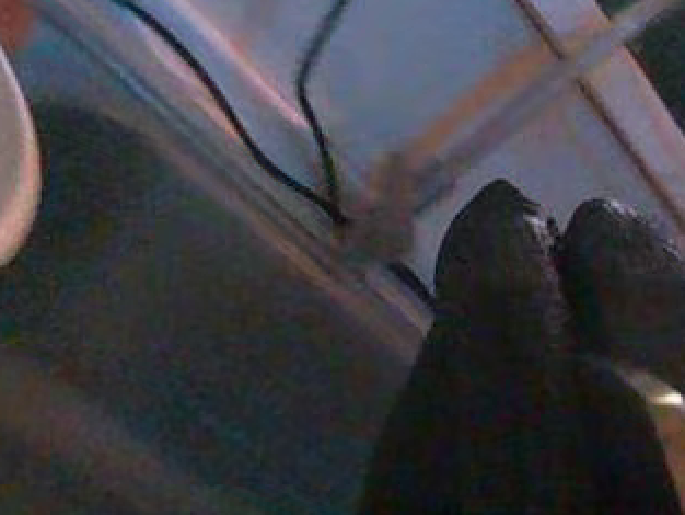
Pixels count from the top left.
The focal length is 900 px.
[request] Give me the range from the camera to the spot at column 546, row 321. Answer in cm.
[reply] About 6.9 cm
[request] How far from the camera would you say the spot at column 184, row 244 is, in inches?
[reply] About 19.8 in
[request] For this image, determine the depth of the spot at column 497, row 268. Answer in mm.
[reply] About 75 mm
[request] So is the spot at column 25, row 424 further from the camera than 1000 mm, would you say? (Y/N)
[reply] N
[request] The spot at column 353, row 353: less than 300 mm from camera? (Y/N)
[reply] N
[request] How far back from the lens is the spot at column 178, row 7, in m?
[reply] About 0.521 m
